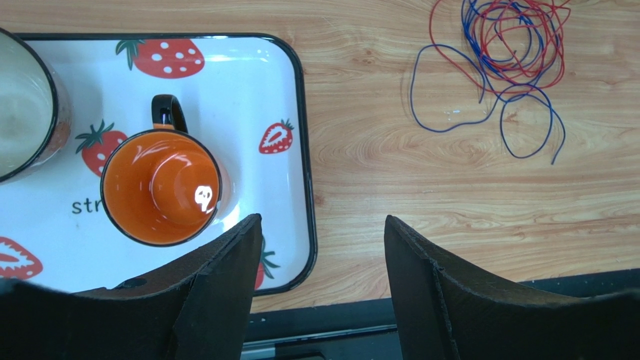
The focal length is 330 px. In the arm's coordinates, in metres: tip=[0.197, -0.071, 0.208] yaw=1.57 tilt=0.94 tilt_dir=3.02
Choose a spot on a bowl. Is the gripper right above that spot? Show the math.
Bowl: at (22, 105)
Going straight down, the gripper lands at: (291, 210)
Error right in the image ≈ -0.249 m
Error up in the image ≈ 0.094 m
Image right, in the arm's axes = (cos(yaw), sin(yaw)) = (cos(1.57), sin(1.57)) = (0.001, 1.000)
Image up, in the arm's axes = (-sin(yaw), cos(yaw)) = (-1.000, 0.001)
Move = error right × image right + error up × image up = -0.249 × (0.001, 1.000) + 0.094 × (-1.000, 0.001) = (-0.094, -0.249) m
Target = tip + move = (0.197, -0.071) + (-0.094, -0.249) = (0.103, -0.320) m
Distance to move = √((-0.094)² + (-0.249)²) = 0.266 m
Lined up (within 0.02 m)? 0.266 ≥ 0.02, so no
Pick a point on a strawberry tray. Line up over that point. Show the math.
Strawberry tray: at (300, 113)
Going straight down, the gripper lands at: (291, 210)
Error right in the image ≈ 0.006 m
Error up in the image ≈ 0.102 m
Image right, in the arm's axes = (cos(yaw), sin(yaw)) = (cos(1.57), sin(1.57)) = (0.001, 1.000)
Image up, in the arm's axes = (-sin(yaw), cos(yaw)) = (-1.000, 0.001)
Move = error right × image right + error up × image up = 0.006 × (0.001, 1.000) + 0.102 × (-1.000, 0.001) = (-0.102, 0.006) m
Target = tip + move = (0.197, -0.071) + (-0.102, 0.006) = (0.095, -0.065) m
Distance to move = √((-0.102)² + 0.006²) = 0.102 m
Lined up before moving (within 0.02 m)? 0.102 ≥ 0.02, so no
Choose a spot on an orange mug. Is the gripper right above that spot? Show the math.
Orange mug: at (160, 187)
Going straight down, the gripper lands at: (291, 210)
Error right in the image ≈ -0.129 m
Error up in the image ≈ 0.021 m
Image right, in the arm's axes = (cos(yaw), sin(yaw)) = (cos(1.57), sin(1.57)) = (0.001, 1.000)
Image up, in the arm's axes = (-sin(yaw), cos(yaw)) = (-1.000, 0.001)
Move = error right × image right + error up × image up = -0.129 × (0.001, 1.000) + 0.021 × (-1.000, 0.001) = (-0.021, -0.129) m
Target = tip + move = (0.197, -0.071) + (-0.021, -0.129) = (0.176, -0.200) m
Distance to move = √((-0.021)² + (-0.129)²) = 0.131 m
Lined up (within 0.02 m)? 0.131 ≥ 0.02, so no
